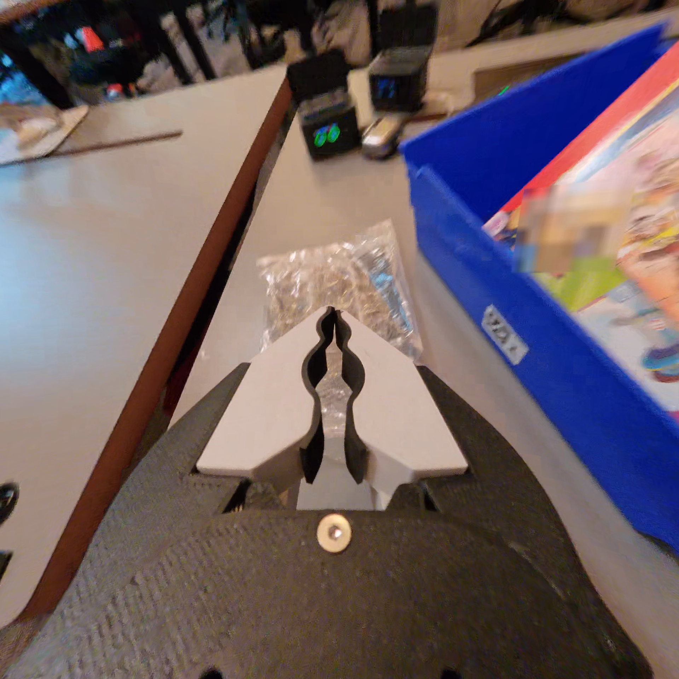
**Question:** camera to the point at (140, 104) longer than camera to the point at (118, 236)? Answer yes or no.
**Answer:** yes

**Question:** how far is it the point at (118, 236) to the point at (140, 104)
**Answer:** My estimate is 40.4 cm.

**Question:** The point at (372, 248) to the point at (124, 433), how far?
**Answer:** That's roughly 28.8 cm.

